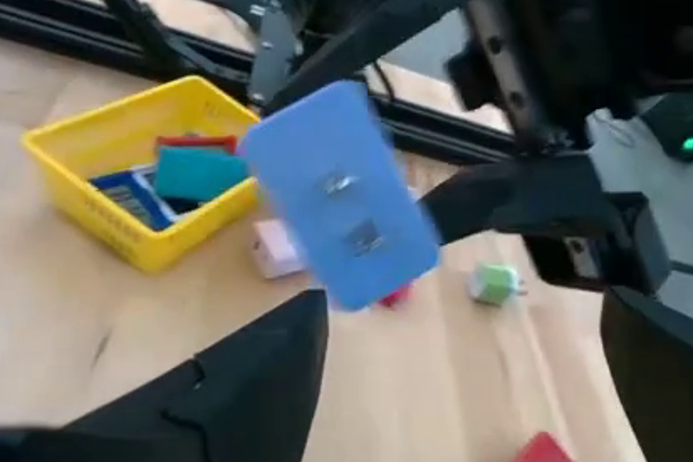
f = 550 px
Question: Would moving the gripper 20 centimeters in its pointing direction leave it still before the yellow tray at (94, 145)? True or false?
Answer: True.

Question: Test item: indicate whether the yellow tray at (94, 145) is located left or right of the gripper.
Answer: Left.

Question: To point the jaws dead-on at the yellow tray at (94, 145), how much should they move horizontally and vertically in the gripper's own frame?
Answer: Left: 23.9 centimeters, then down: 2.9 centimeters.

